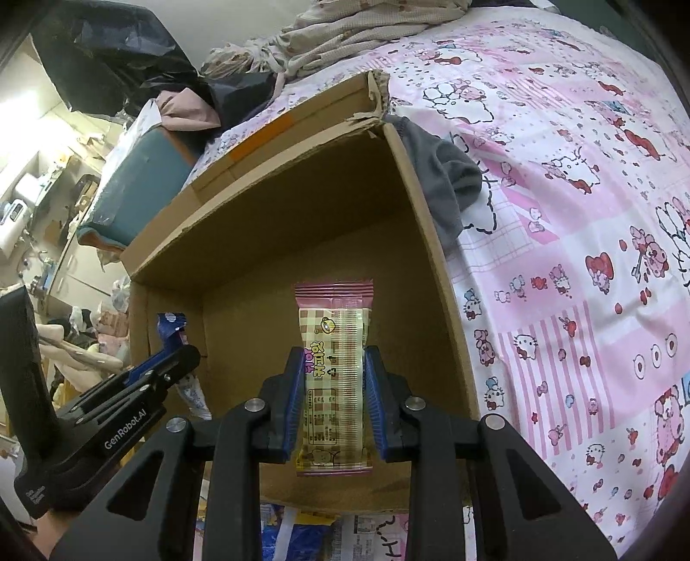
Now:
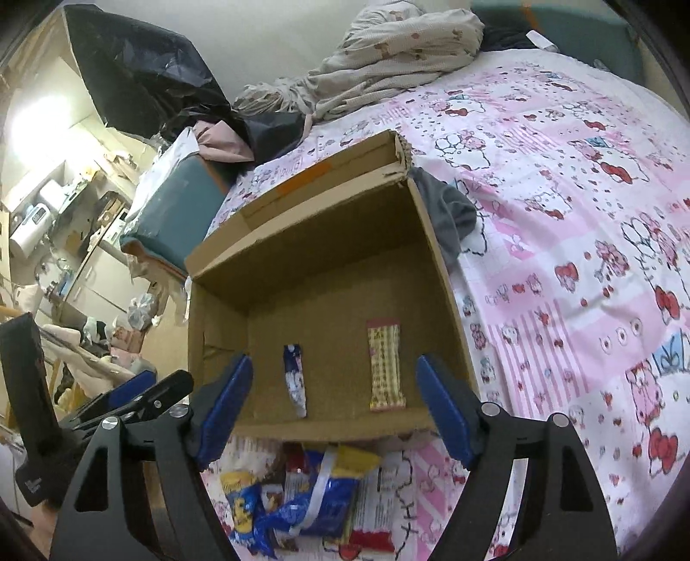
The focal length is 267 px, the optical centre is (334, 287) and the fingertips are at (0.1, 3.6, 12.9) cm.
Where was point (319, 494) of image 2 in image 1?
[284, 542]
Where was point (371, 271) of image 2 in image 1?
[351, 253]
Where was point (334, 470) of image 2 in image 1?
[300, 516]
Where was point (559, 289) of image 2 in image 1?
[590, 288]
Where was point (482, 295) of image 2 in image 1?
[490, 289]
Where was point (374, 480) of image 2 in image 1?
[350, 521]
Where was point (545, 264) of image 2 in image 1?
[572, 252]
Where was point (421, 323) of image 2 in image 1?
[416, 329]
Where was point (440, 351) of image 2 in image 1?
[437, 366]
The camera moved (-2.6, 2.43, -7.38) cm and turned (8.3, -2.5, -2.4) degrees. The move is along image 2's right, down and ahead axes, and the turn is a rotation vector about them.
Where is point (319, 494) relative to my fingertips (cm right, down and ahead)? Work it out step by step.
Same point in image 1: (284, 542)
Lens distortion: too large to triangulate
Estimated depth ~ 16.5 cm
Right of the camera ~ -1.2 cm
Down from the camera ~ 16.6 cm
From the fingertips = (right, down, depth) - fingertips = (-1.2, 16.6, 16.5) - (0.1, 3.6, 12.9) = (-1.3, 13.0, 3.6) cm
Between the fingers? no
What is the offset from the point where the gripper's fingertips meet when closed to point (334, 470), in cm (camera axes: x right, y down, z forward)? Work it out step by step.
Same point in image 1: (300, 516)
Lens distortion: too large to triangulate
Estimated depth ~ 18.4 cm
Right of the camera ~ 0.0 cm
Down from the camera ~ 15.3 cm
From the fingertips = (right, down, depth) - fingertips = (0.0, 15.3, 18.4) - (0.1, 3.6, 12.9) = (-0.1, 11.7, 5.5) cm
Between the fingers? no
